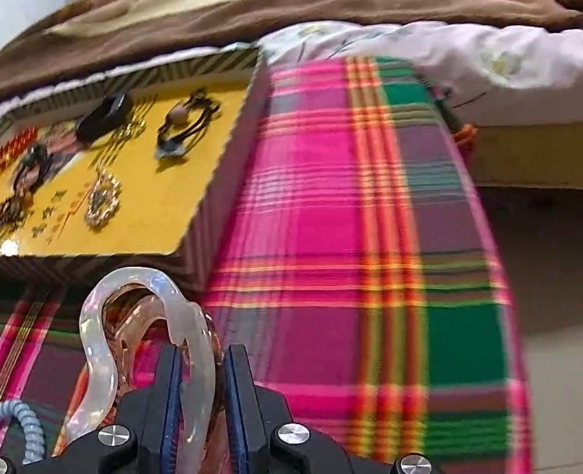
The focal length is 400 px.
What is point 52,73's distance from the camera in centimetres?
61.8

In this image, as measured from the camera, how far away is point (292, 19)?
0.570m

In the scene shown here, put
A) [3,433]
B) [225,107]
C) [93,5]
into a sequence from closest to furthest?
1. [3,433]
2. [225,107]
3. [93,5]

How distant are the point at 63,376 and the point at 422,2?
757 millimetres

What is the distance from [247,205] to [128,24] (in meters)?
0.778

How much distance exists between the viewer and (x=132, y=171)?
27.3 cm

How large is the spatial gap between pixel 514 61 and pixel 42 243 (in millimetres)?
602

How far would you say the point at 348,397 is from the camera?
5.84 inches

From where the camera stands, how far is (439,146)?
0.793 ft

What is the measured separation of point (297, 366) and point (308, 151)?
145mm

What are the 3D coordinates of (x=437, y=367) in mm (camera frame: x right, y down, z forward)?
(62, 51, 150)

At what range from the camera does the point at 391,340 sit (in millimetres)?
162

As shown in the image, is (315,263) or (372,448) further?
(315,263)

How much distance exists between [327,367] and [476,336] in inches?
2.65

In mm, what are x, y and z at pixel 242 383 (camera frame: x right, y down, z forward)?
(-11, 36, 94)

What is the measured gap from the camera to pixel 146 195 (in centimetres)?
25.1

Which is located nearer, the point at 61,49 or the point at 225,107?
the point at 225,107

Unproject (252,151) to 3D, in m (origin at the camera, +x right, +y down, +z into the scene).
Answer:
(-0.026, -0.058, 0.267)

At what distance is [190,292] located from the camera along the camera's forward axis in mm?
188

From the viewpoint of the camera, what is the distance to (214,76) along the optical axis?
334 millimetres

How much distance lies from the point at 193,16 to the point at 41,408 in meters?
0.770

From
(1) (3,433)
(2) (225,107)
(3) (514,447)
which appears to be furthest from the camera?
(2) (225,107)
